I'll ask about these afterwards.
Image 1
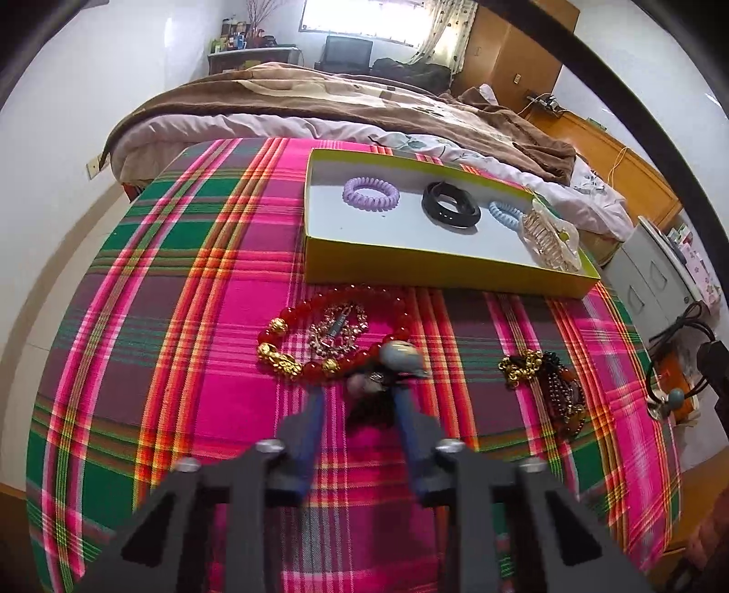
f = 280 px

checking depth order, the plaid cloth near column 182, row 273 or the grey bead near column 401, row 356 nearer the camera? The grey bead
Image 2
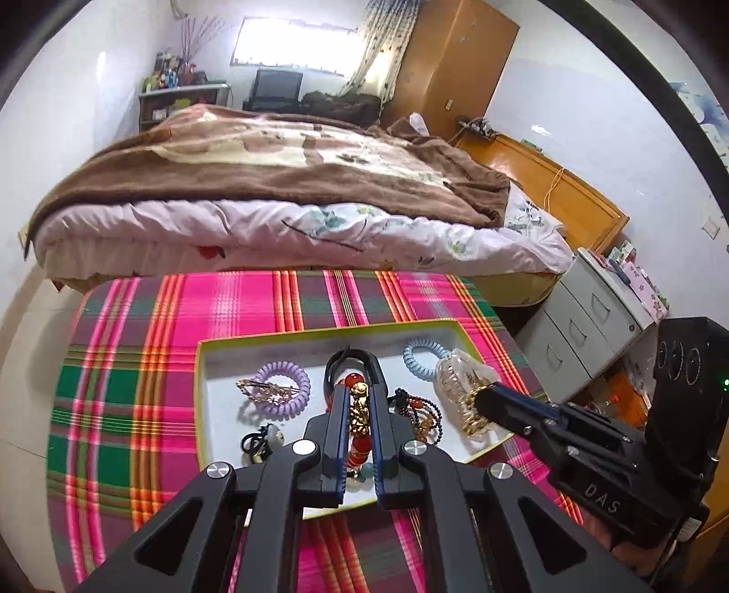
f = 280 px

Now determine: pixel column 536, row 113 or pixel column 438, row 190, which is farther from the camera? Pixel column 536, row 113
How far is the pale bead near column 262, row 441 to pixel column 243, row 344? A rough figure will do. 9 centimeters
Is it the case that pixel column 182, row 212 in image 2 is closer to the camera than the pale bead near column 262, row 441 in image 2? Nope
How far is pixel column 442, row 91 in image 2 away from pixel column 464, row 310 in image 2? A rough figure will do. 206 centimeters
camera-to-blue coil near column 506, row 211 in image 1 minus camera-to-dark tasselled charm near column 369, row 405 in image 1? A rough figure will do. 17 centimeters
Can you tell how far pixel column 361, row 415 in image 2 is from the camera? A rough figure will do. 12 centimeters
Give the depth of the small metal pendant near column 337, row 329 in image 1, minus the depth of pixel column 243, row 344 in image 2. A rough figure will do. -8 centimeters
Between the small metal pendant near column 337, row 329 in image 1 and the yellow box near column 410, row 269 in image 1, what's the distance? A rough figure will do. 6 centimeters
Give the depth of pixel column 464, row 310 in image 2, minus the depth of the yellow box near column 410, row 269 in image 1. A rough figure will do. 23 centimeters
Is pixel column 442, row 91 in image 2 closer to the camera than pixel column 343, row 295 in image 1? Nope
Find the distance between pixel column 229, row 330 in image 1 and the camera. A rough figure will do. 14 centimeters
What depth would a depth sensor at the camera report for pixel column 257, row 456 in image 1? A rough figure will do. 7 centimeters
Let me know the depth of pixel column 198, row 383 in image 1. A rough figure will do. 12 centimeters
